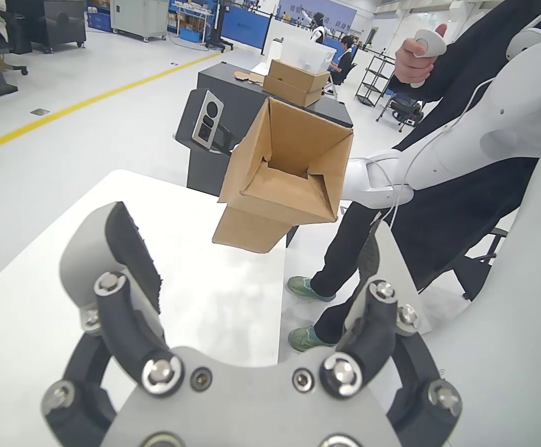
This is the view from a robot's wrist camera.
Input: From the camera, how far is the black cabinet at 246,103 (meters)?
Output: 1.045
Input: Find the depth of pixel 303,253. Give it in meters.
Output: 1.693
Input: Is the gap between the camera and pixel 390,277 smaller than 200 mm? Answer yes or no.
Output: Yes
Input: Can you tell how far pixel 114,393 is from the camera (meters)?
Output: 0.372
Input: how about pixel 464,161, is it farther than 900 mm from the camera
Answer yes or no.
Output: No
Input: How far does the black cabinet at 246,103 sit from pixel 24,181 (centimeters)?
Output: 149.0
